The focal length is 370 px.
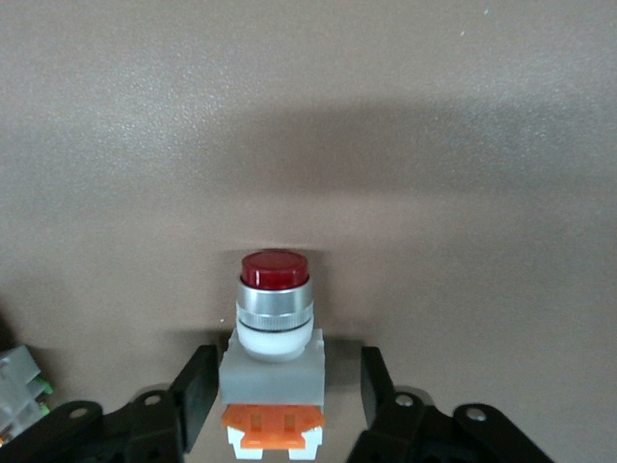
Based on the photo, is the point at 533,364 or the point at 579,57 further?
the point at 533,364

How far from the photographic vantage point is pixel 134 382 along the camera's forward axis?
160 millimetres

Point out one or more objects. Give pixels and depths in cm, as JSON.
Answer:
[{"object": "red button", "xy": [274, 347], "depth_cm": 12.8}]

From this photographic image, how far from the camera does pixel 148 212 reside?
0.141m

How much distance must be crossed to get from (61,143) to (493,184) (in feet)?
0.524

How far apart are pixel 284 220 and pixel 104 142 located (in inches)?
2.79

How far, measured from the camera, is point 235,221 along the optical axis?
0.468ft

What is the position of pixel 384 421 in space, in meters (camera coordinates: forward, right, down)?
(0.102, 0.020, 0.051)

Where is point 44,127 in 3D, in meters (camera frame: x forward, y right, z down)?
(0.132, -0.095, -0.038)

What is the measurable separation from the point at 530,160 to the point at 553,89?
2.5 cm

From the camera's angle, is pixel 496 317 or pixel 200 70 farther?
pixel 496 317

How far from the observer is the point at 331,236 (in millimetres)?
145

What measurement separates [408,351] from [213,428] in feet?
0.308

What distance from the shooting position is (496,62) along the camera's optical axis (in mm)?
129

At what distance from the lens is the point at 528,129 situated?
0.444 ft

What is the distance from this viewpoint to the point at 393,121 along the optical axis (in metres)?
0.134

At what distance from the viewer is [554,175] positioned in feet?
0.459
